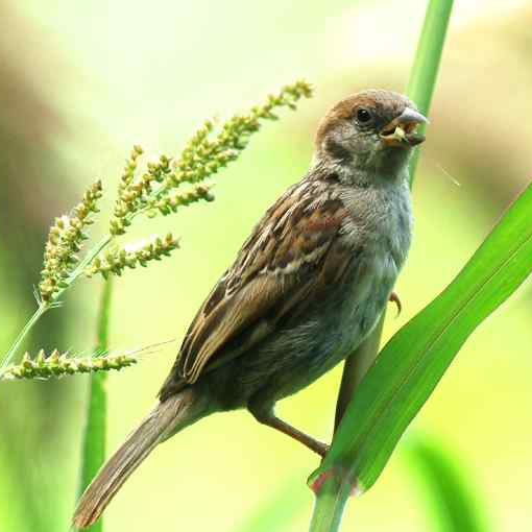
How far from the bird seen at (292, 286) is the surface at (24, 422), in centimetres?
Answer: 7.6cm
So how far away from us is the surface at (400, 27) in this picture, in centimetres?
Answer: 42.6cm
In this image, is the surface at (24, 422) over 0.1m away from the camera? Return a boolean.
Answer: true
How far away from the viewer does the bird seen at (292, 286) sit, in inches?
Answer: 14.6in
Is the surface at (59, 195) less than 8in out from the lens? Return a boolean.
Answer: false
